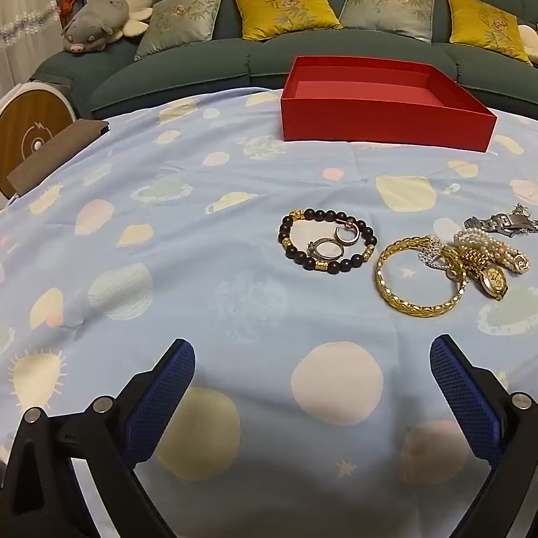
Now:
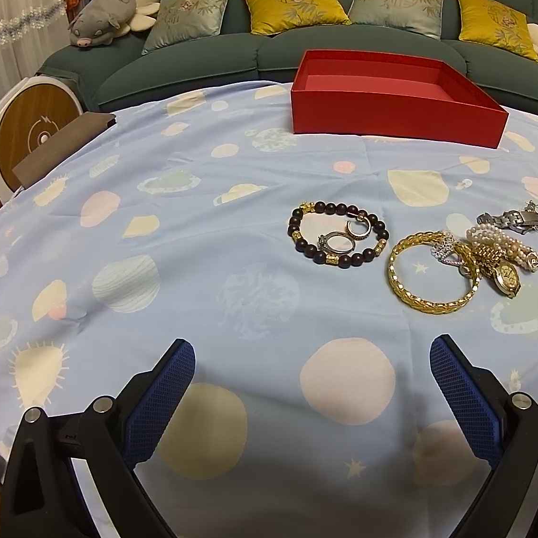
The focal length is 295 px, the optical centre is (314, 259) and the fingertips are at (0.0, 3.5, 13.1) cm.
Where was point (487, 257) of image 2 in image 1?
[474, 261]
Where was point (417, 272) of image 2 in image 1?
[404, 276]
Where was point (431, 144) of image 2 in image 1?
[420, 149]
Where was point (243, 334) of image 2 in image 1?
[235, 339]
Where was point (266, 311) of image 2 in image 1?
[256, 316]
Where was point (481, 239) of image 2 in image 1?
[468, 243]
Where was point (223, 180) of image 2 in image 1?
[215, 189]
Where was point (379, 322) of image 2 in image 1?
[367, 326]
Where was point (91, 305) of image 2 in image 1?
[87, 312]
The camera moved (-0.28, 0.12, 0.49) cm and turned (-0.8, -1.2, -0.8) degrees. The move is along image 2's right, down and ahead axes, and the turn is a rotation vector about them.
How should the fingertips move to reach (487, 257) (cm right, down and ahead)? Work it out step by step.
In image 1: (474, 261)
Lens distortion: too large to triangulate
Depth by eye ≈ 16.6 cm
Right of the camera ≈ 11.1 cm
Down from the camera ≈ -0.1 cm
Offset = (right, down, depth) - fingertips = (11.1, -0.1, 16.6) - (0.0, 3.5, 13.1) = (11.1, -3.6, 3.5) cm
Between the fingers? no
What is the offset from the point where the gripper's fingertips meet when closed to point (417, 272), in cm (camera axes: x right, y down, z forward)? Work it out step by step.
In image 1: (404, 276)
Lens distortion: small
Without the rotation = (404, 276) rotated by (0.8, 1.2, 0.8) degrees = (411, 273)
Disparity in x = 411 - 417 = -6 px, too small to triangulate
Depth by eye ≈ 17.4 cm
Right of the camera ≈ 6.3 cm
Down from the camera ≈ 0.8 cm
Offset = (right, down, depth) - fingertips = (6.3, 0.8, 17.4) - (0.0, 3.5, 13.1) = (6.3, -2.7, 4.3) cm
Between the fingers? no
